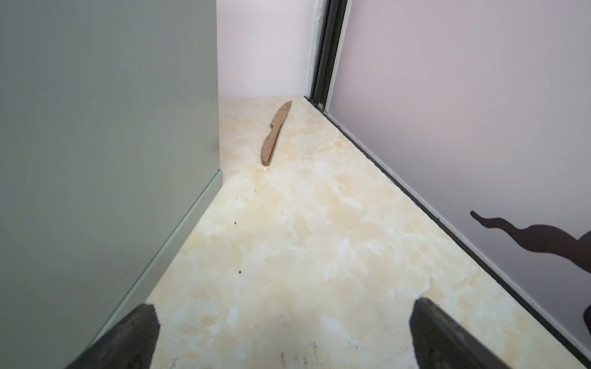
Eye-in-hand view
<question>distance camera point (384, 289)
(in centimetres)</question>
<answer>22.7</answer>
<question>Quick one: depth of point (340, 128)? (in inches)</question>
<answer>22.1</answer>
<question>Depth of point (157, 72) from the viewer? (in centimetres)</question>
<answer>14.7</answer>
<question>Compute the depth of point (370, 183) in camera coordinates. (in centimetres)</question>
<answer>34.1</answer>
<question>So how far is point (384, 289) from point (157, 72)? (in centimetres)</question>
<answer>22.5</answer>
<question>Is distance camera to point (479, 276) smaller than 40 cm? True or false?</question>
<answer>True.</answer>
